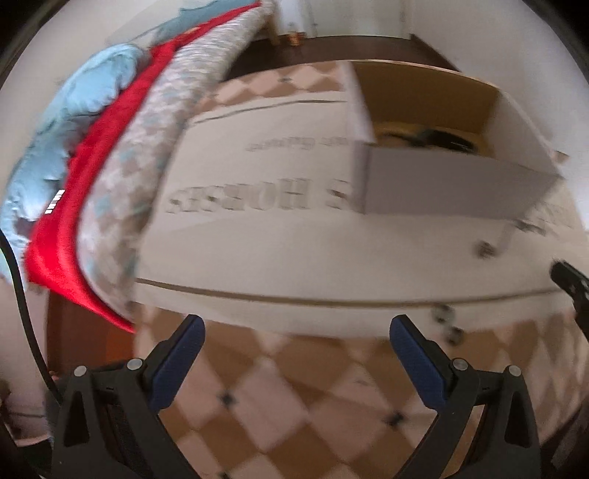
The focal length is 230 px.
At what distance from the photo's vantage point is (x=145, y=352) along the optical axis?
0.16 meters

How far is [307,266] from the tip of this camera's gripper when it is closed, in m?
0.04

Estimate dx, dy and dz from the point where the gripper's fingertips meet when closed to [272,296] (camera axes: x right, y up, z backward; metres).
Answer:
(-0.017, 0.002, -0.027)

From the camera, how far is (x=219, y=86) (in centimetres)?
29.9

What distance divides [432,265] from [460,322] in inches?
1.91

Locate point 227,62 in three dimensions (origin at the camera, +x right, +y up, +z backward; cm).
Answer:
(-19.8, 53.7, -46.0)

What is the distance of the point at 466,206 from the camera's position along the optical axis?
0.448ft

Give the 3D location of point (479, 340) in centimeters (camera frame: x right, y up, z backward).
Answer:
(13.4, -6.7, -11.5)

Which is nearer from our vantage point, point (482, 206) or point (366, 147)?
point (366, 147)

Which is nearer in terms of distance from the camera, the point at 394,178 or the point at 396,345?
the point at 396,345

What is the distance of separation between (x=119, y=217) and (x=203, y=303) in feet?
0.66

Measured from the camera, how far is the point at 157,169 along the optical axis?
291mm

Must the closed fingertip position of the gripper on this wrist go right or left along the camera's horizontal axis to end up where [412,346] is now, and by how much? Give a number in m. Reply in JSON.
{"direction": "right", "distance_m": 0.050}

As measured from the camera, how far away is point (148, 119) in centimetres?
29.3

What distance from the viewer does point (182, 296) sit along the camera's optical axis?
0.17 metres

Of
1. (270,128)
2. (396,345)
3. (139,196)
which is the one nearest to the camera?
(396,345)

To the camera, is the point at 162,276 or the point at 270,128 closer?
the point at 162,276

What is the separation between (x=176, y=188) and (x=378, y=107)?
23.1 cm

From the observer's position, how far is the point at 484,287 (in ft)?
0.42

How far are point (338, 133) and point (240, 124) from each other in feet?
0.39

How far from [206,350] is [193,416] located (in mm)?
63

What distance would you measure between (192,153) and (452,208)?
27.7cm

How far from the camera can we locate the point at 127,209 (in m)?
0.25

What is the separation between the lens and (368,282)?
5.85 inches

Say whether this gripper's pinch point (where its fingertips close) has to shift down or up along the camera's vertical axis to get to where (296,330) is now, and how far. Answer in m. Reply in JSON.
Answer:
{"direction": "down", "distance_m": 0.020}

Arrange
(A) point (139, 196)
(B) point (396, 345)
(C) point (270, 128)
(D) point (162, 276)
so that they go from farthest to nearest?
(A) point (139, 196)
(C) point (270, 128)
(D) point (162, 276)
(B) point (396, 345)

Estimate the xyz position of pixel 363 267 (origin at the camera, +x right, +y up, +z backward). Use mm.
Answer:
(47, -12, -153)
